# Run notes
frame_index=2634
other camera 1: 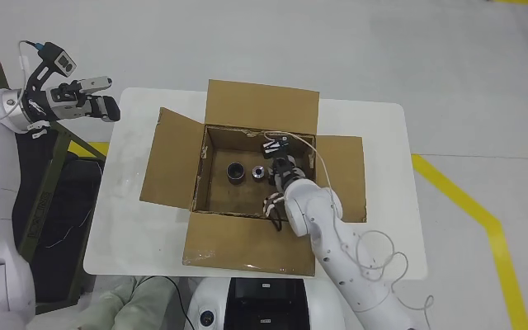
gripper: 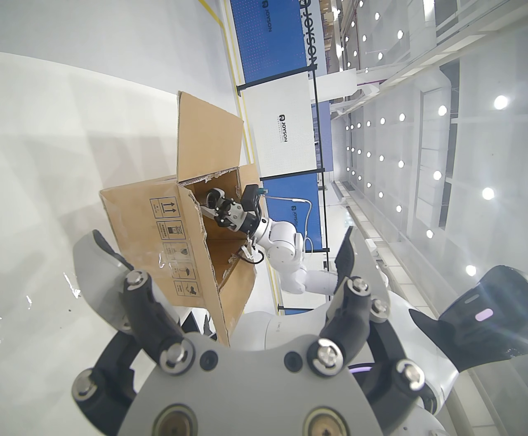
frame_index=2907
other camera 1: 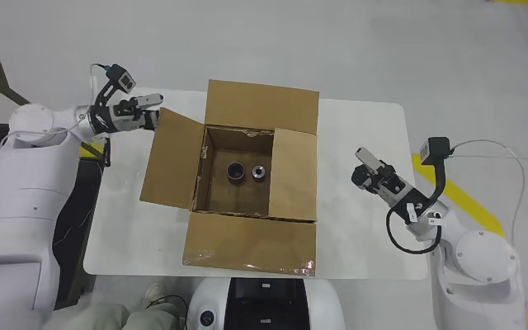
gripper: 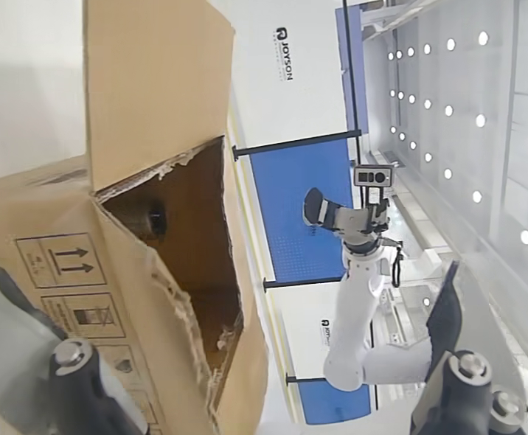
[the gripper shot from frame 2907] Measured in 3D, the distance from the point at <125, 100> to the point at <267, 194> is 3.25 meters.
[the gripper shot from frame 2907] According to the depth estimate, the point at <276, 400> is 3.70 meters from the camera.
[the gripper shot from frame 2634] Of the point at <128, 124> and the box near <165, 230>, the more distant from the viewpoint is the point at <128, 124>.
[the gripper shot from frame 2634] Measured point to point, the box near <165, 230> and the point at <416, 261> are 6.80 meters apart.
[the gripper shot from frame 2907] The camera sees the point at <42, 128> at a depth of 0.38 meters.
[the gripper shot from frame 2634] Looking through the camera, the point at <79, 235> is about 0.30 meters away.
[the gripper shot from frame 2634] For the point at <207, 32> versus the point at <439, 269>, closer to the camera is the point at <207, 32>.
